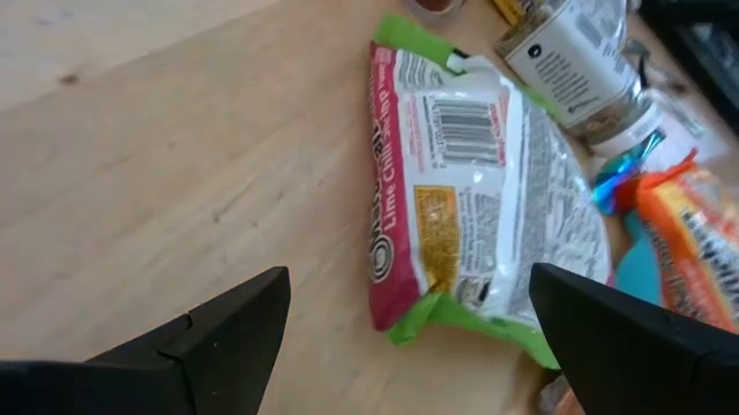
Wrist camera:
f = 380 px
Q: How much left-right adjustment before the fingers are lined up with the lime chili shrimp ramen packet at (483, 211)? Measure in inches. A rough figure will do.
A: right by 1
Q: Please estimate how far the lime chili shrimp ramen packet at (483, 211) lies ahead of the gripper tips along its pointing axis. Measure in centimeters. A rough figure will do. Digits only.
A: 2
